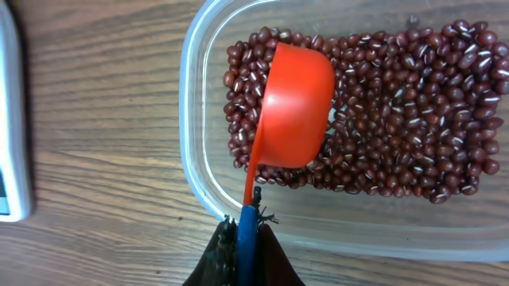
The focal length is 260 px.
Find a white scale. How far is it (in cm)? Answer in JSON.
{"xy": [14, 178], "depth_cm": 21.3}
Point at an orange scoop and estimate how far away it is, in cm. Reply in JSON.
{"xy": [299, 90], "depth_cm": 11.0}
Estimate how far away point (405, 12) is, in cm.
16.1
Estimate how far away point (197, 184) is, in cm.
19.7
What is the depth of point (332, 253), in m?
0.18
